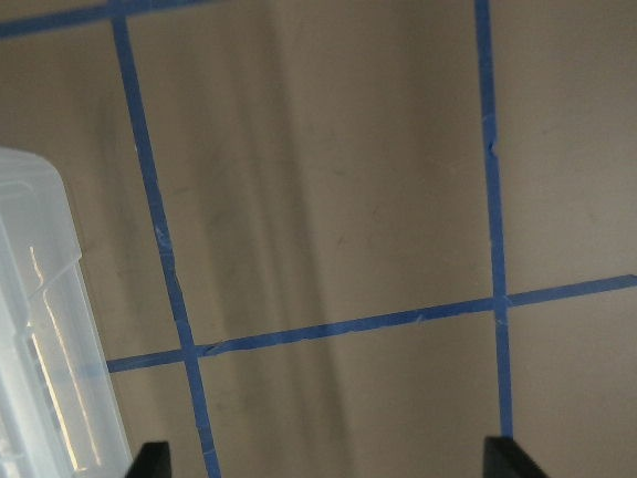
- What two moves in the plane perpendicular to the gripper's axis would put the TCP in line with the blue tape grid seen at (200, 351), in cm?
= left: 7.6, then down: 3.2
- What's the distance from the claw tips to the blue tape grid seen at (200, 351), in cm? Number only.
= 23.9
